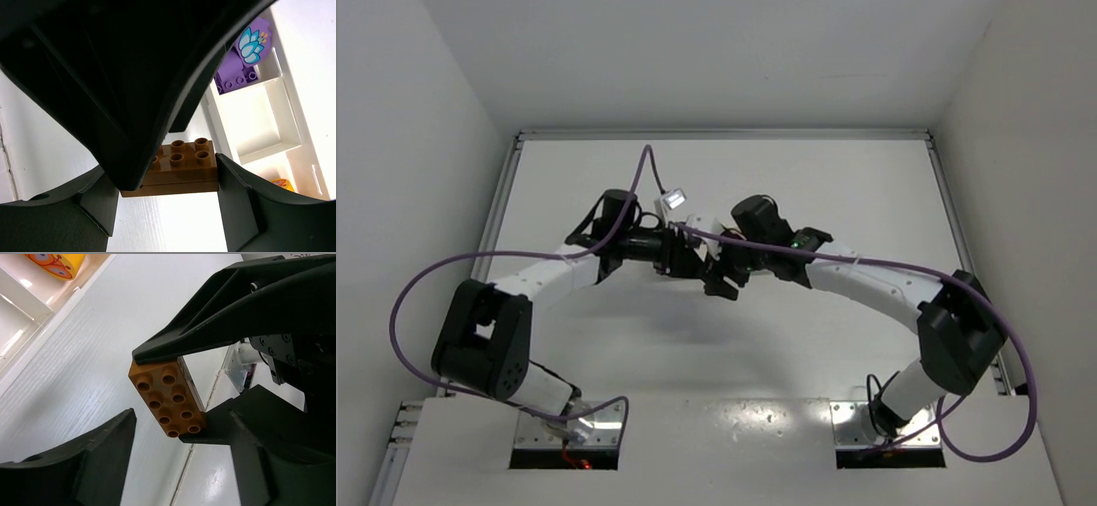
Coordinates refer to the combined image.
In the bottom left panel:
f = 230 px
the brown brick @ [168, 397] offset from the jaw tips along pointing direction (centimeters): 0.7
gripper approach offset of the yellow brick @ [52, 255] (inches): 5.7
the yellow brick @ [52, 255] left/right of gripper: left
